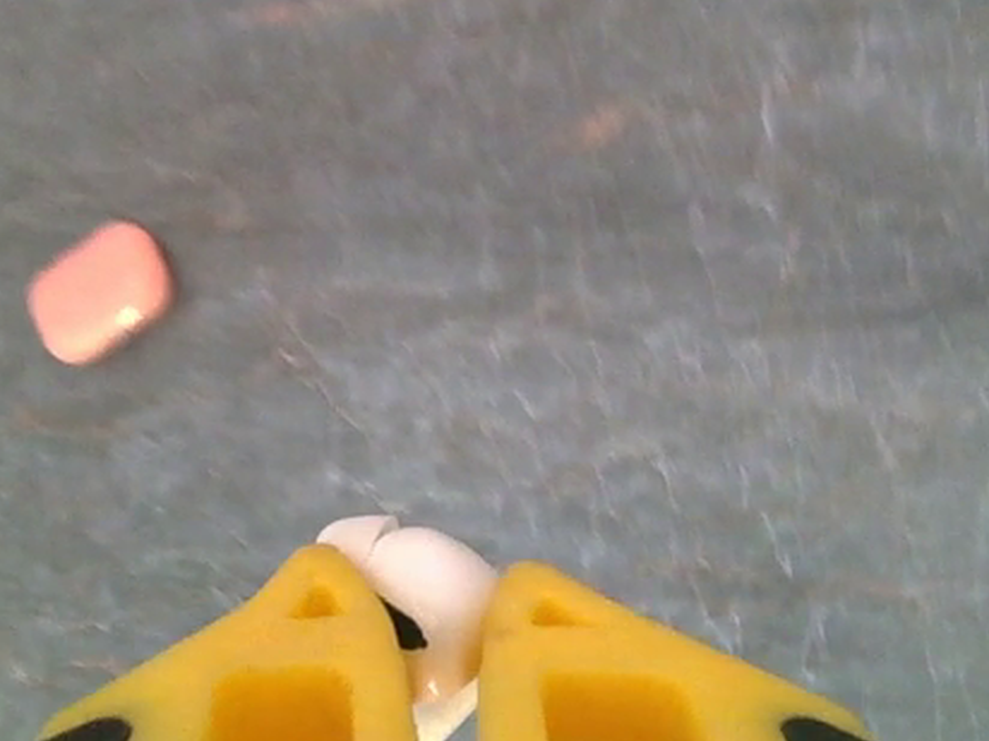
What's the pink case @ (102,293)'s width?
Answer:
~62 millimeters
